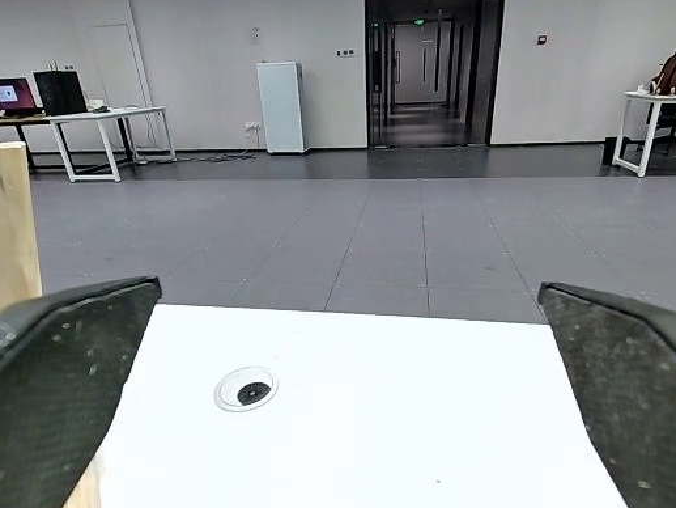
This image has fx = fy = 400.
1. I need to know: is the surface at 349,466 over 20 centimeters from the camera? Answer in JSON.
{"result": true}
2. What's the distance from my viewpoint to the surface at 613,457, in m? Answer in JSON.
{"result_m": 0.069}
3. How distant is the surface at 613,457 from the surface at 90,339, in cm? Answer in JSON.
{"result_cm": 9.7}
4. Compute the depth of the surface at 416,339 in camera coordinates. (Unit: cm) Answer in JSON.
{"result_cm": 42.2}
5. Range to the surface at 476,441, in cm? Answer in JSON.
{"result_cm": 30.1}
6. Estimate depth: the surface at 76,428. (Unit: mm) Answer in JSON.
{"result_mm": 70}
